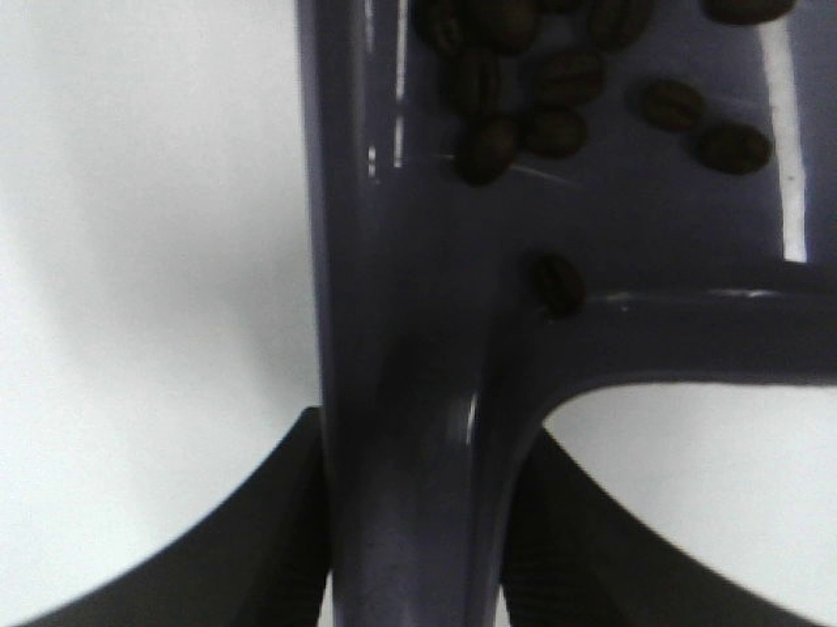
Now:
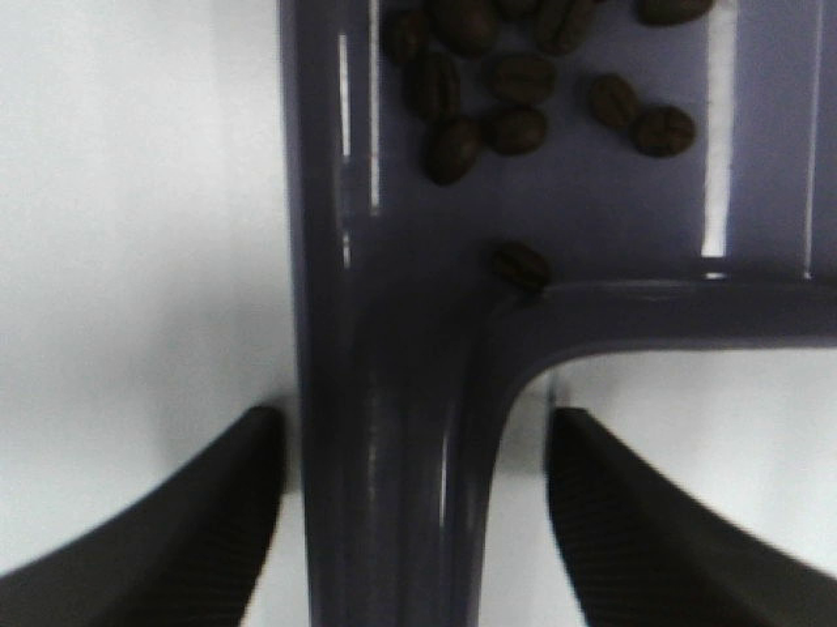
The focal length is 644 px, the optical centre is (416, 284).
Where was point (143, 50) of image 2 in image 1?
out of view
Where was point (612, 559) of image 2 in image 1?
on the gripper
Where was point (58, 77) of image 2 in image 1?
out of view
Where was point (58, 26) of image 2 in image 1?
out of view
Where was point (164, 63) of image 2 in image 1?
out of view
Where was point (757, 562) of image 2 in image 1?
on the gripper
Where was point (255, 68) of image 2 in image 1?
out of view
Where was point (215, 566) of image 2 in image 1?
on the gripper
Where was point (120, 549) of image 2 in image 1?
on the gripper
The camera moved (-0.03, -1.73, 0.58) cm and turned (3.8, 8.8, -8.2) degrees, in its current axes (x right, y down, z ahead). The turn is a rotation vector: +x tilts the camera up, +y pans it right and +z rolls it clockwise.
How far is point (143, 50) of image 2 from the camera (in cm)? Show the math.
Same point in image 1: out of view, so can't triangulate
Depth ≈ 9.9 cm
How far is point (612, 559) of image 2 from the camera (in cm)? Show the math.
Same point in image 1: it moves with the camera, so can't triangulate
Depth ≈ 10.0 cm
